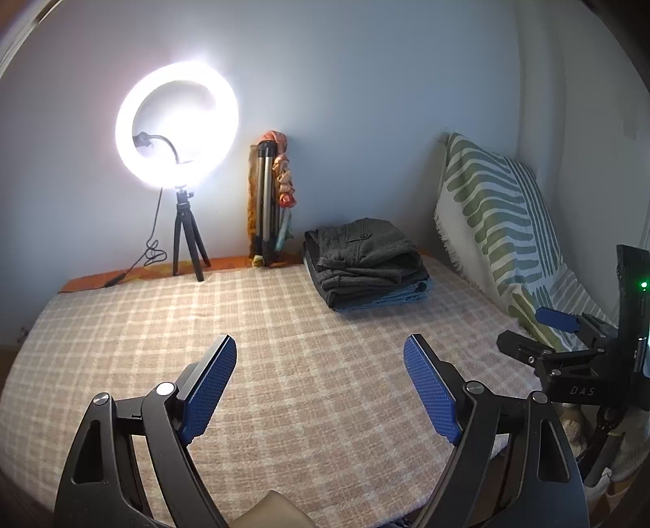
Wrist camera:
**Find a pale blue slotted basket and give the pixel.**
I don't see any pale blue slotted basket in this image.

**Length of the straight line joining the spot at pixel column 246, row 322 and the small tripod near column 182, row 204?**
28.9 cm

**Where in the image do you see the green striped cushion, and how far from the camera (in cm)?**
column 496, row 228, 56.0 cm

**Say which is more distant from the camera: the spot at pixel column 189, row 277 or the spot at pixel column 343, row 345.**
the spot at pixel column 189, row 277

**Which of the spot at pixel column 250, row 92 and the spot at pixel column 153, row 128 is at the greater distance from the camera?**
the spot at pixel column 250, row 92

